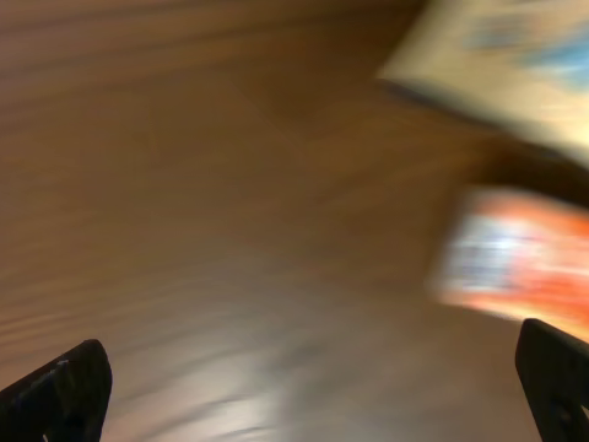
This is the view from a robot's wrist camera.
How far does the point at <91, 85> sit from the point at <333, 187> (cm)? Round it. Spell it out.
Fourteen centimetres.
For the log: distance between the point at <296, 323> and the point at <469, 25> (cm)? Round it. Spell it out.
Sixteen centimetres.
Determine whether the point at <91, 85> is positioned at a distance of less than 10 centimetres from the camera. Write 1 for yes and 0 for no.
0
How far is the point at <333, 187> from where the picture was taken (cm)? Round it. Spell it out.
Twenty centimetres.
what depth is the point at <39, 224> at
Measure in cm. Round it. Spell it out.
Twenty-two centimetres.
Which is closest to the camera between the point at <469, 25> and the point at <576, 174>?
The point at <469, 25>.
